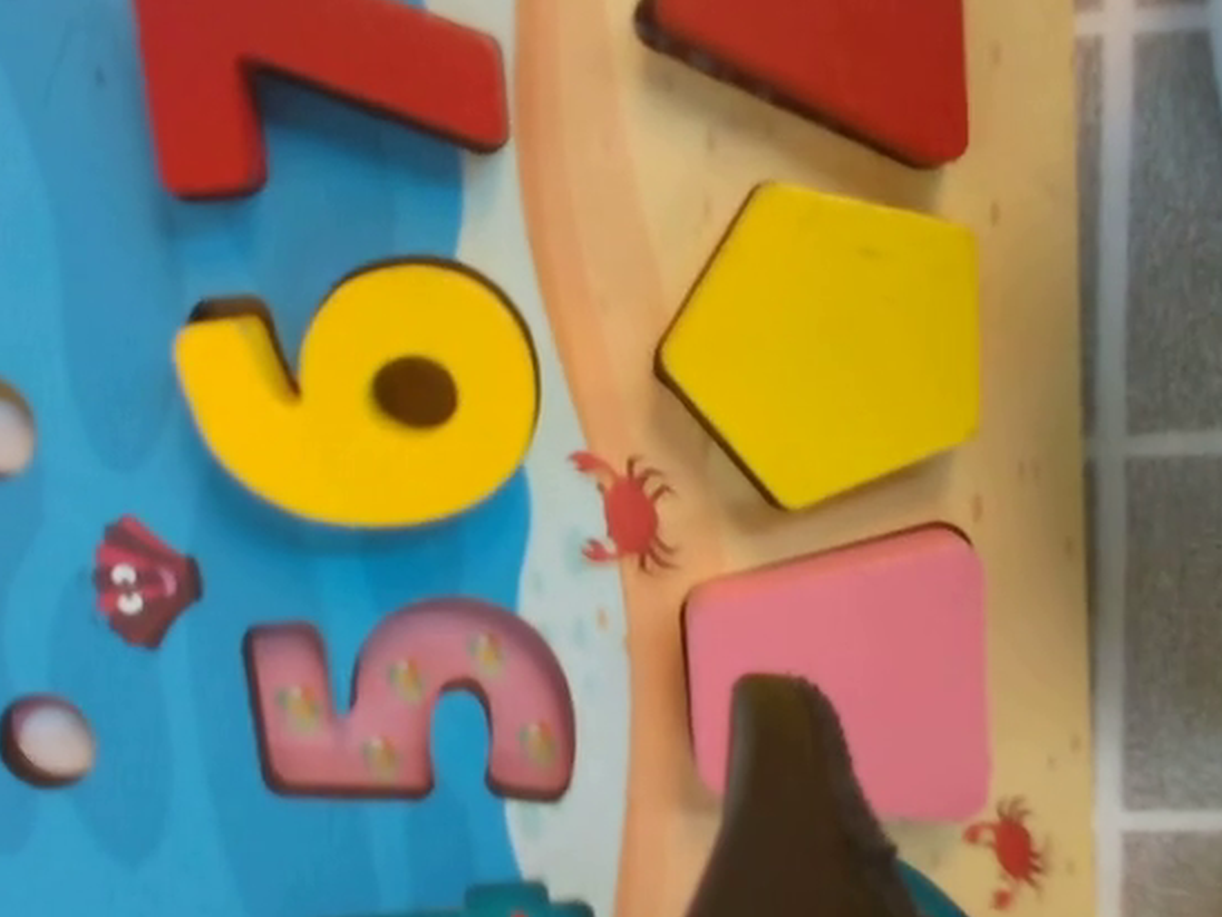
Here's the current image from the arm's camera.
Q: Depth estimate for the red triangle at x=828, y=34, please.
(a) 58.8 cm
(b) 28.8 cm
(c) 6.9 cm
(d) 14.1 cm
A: d
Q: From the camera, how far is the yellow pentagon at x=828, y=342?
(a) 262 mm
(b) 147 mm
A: b
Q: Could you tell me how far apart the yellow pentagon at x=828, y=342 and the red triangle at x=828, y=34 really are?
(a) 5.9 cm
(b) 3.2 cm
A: b
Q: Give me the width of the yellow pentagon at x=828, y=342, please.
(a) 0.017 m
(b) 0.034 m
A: b
